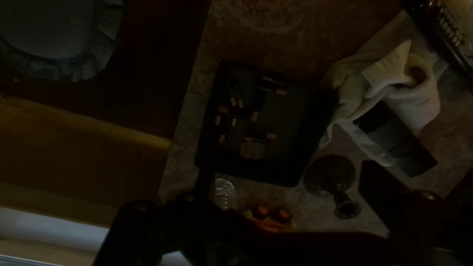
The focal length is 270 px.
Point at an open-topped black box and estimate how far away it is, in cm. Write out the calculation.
Pixel: (290, 115)
Edge pixels: (205, 111), (318, 143)
Span in pixels = √((318 - 205)² + (143 - 111)²) = 117 px
Physical span ≈ 17.6 cm
Distance = focal length × physical span / span in pixels = 270 × 17.6 / 117 = 40.6 cm
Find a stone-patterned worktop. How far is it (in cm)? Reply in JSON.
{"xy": [255, 40], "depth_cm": 38.5}
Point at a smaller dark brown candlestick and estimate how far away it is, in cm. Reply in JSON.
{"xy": [328, 175], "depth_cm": 47.9}
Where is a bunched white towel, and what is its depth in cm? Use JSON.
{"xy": [399, 97], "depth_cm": 36.1}
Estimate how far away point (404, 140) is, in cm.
41.9
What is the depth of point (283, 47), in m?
0.390
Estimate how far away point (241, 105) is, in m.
0.413
